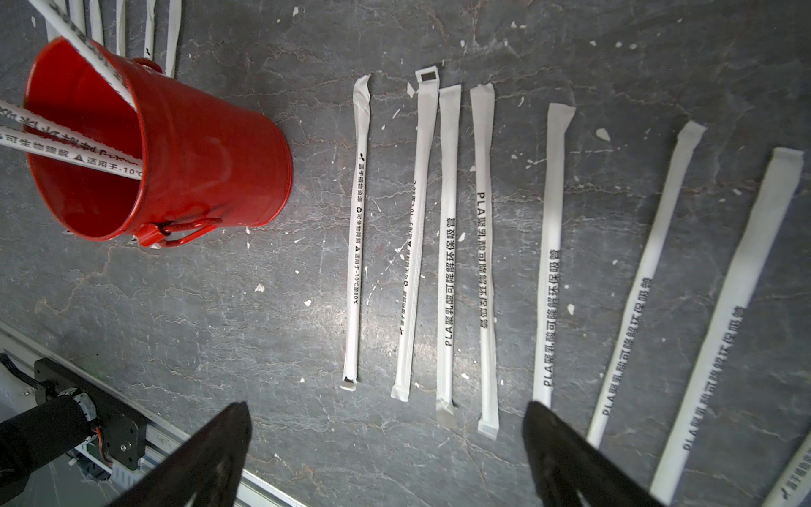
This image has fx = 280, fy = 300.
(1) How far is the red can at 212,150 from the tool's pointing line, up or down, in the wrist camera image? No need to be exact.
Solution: It's 6 cm up.
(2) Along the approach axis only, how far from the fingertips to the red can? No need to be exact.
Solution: 11 cm forward.
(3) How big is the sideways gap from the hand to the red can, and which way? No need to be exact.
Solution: Approximately 11 cm left.
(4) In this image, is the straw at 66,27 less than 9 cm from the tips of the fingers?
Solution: No.
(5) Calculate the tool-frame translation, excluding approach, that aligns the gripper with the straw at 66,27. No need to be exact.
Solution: It's 12 cm left and 11 cm up in the gripper's frame.
